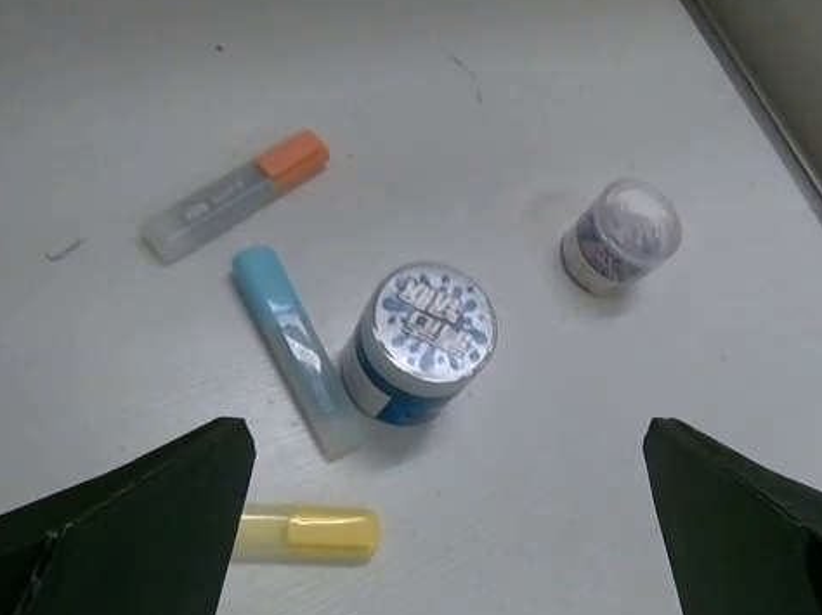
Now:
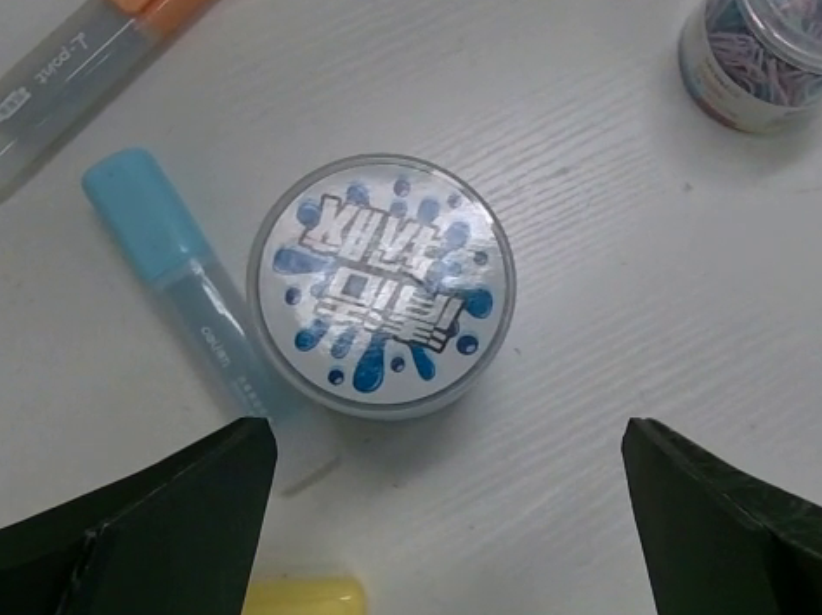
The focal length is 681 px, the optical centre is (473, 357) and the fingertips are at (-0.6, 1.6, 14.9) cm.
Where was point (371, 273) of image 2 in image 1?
[429, 316]
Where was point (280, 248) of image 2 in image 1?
[386, 297]
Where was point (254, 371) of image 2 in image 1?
[326, 378]
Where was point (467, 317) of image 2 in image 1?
[474, 343]
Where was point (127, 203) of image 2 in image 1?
[260, 275]
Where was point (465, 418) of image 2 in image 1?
[439, 430]
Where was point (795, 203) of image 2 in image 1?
[619, 335]
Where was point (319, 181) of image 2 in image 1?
[406, 269]
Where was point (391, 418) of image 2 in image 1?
[430, 394]
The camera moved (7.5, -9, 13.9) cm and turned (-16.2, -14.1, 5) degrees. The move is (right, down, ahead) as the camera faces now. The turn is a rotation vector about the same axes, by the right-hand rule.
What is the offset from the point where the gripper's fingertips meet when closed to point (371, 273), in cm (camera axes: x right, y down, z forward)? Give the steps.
In image 1: (429, 316)
Lens distortion: small
Without the rotation = (429, 316) rotated by (16.2, 14.1, -5) degrees = (589, 108)
Parallax in x = 589 − 371 = 218 px
Pixels from centre = 589 − 473 = 116 px
Depth = (focal length × move right − pixels from centre × move ahead) ÷ parallax = (681 × 7.5 − 116 × 13.9) ÷ 218 = (5107.5 − 1612.4) ÷ 218 = 3495.1 ÷ 218 = 16.0 cm
Right of the camera = (x − centre x) × depth ÷ focal length = (371 − 473) × 16.0 ÷ 681 = -2.4 cm
Down from the camera = (y − centre y) × depth ÷ focal length = (273 − 357) × 16.0 ÷ 681 = -2.0 cm
Offset = (right, down, depth) − fingertips = (-2.4, -2.0, 16.0) − (-0.6, 1.6, 14.9) = (-1.8, -3.6, 1.1) cm
Between the fingers? no
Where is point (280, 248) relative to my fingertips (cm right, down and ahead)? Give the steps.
In image 1: (386, 297)
Lens distortion: small
Without the rotation = (386, 297) rotated by (16.2, 14.1, -5) degrees = (541, 93)
Parallax in x = 541 − 280 = 261 px
Pixels from centre = 541 − 473 = 68 px
Depth = (focal length × move right − pixels from centre × move ahead) ÷ parallax = (681 × 7.5 − 68 × 13.9) ÷ 261 = (5107.5 − 945.2) ÷ 261 = 4162.3 ÷ 261 = 15.9 cm
Right of the camera = (x − centre x) × depth ÷ focal length = (280 − 473) × 15.9 ÷ 681 = -4.5 cm
Down from the camera = (y − centre y) × depth ÷ focal length = (248 − 357) × 15.9 ÷ 681 = -2.5 cm
Offset = (right, down, depth) − fingertips = (-4.5, -2.5, 15.9) − (-0.6, 1.6, 14.9) = (-3.9, -4.1, 1.0) cm
Between the fingers? no
